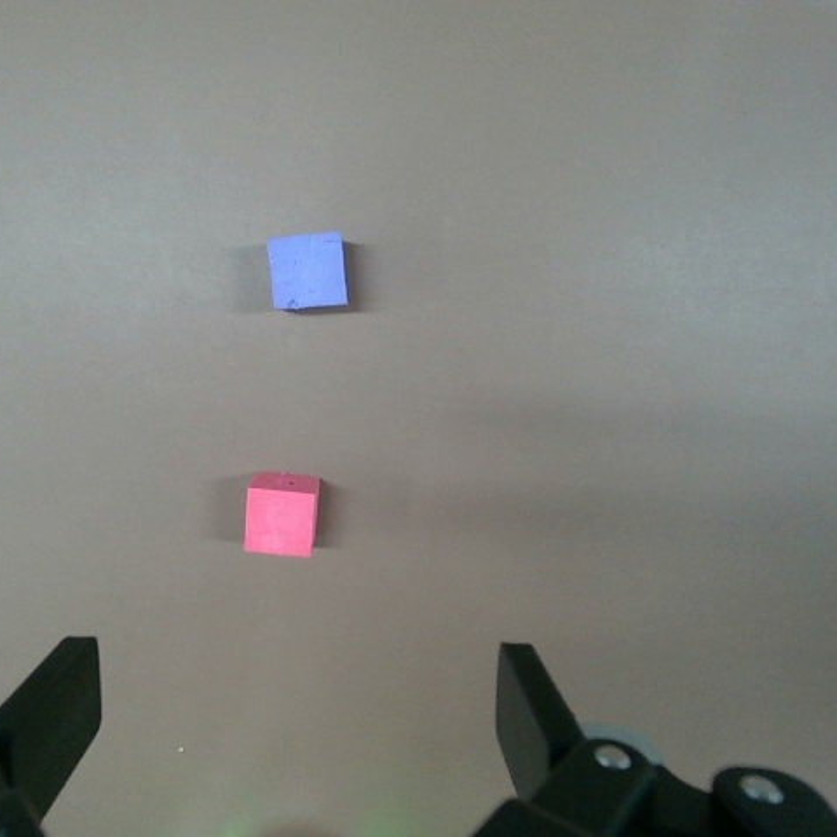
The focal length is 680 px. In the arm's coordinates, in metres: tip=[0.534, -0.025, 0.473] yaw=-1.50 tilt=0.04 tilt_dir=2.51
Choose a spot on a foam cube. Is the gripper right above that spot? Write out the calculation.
Foam cube: at (279, 527)
Spot straight below the gripper: (344, 432)
Error right in the picture ≈ -0.057 m
Error up in the picture ≈ -0.077 m
Picture right, in the arm's axes = (cos(yaw), sin(yaw)) = (cos(-1.50), sin(-1.50)) = (0.071, -0.997)
Picture up, in the arm's axes = (-sin(yaw), cos(yaw)) = (0.997, 0.071)
Move = error right · picture right + error up · picture up = -0.057 · (0.071, -0.997) + (-0.077) · (0.997, 0.071) = (-0.081, 0.051) m
Goal = tip + move = (0.534, -0.025) + (-0.081, 0.051) = (0.453, 0.026) m
Distance to move = √((-0.081)² + 0.051²) = 0.096 m
Lined up (within 0.02 m)? 0.096 ≥ 0.02, so no
